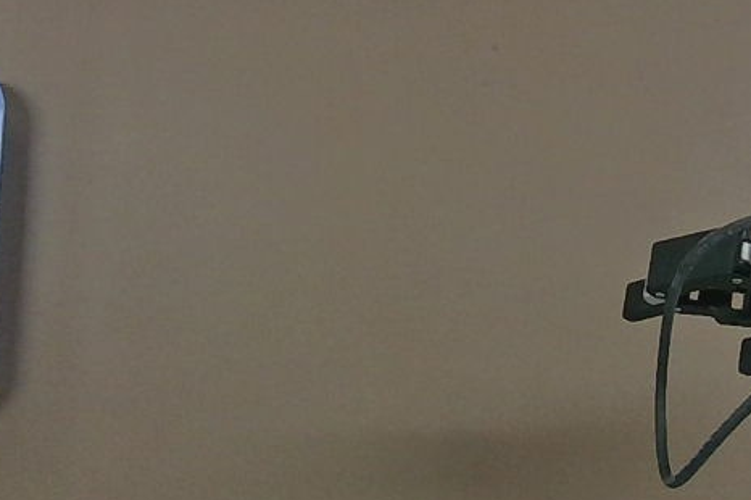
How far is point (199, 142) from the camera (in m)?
0.893
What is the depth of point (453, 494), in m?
0.855
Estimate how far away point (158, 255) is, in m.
0.882
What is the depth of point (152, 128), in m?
0.893
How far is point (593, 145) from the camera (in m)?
0.896
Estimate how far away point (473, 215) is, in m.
0.889
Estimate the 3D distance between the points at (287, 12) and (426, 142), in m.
0.161
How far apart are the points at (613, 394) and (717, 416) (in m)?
0.084
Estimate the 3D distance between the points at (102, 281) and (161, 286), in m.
0.048
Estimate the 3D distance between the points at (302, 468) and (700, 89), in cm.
43.9
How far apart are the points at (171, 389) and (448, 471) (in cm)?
22.5
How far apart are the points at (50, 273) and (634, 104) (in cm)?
48.5
